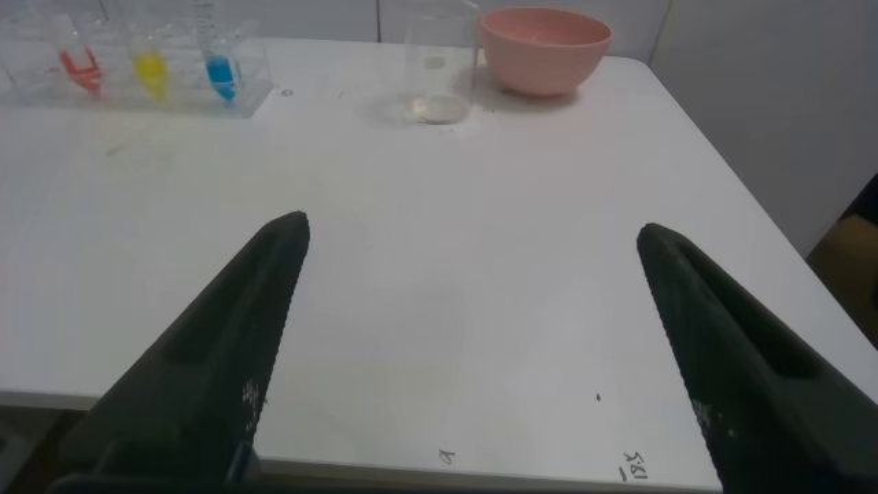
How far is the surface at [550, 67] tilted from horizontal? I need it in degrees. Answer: 71°
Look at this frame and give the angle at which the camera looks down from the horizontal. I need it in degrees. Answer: 42°
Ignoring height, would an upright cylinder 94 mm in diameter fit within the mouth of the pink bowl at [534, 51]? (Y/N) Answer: Y
